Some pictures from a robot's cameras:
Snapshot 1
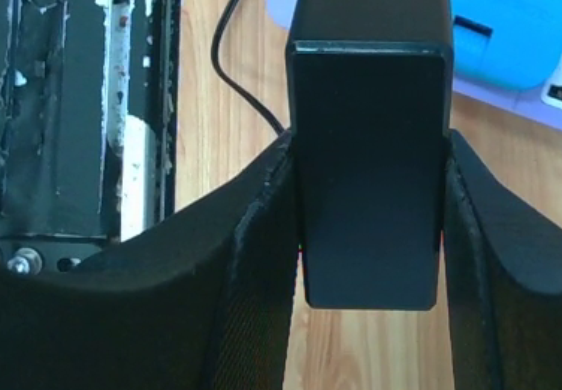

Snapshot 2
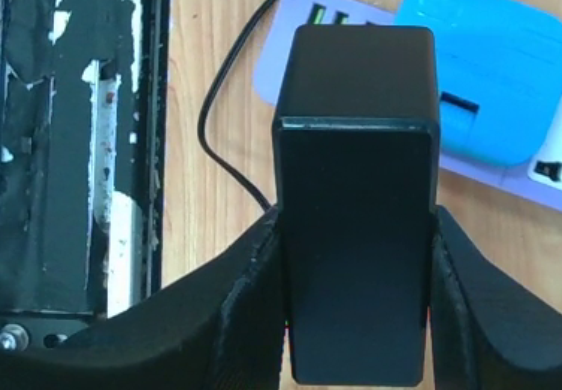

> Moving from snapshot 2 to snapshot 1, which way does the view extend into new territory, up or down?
Down
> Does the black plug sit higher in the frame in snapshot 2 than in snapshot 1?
No
